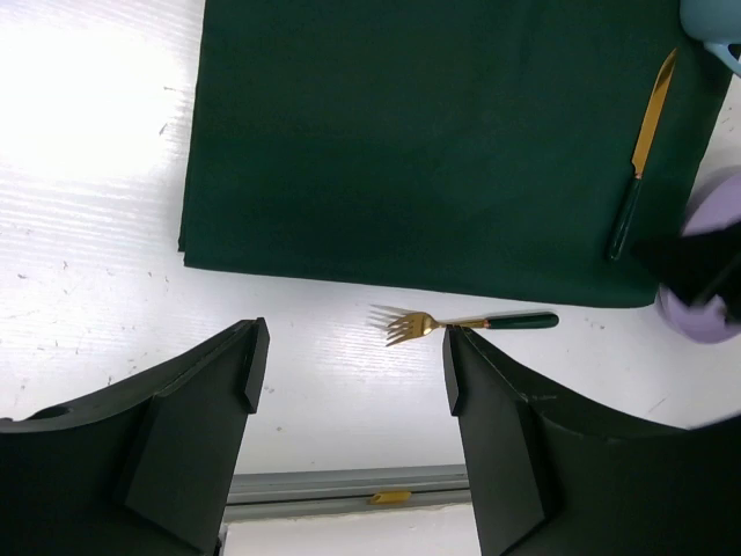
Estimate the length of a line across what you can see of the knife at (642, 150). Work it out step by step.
Actual size ≈ 19.1 cm
Endpoints: (612, 259), (670, 52)
Apparent size = √((670 - 612)² + (259 - 52)²) = 215 px
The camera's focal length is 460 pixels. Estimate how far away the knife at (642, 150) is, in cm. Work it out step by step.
Distance = focal length · actual size / apparent size = 460 · 19.1 / 215 = 40.9 cm
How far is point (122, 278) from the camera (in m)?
0.314
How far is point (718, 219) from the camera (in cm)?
48.5
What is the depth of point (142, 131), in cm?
29.2
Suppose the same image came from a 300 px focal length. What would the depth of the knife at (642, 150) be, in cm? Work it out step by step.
Distance = focal length · actual size / apparent size = 300 · 19.1 / 215 = 26.7 cm
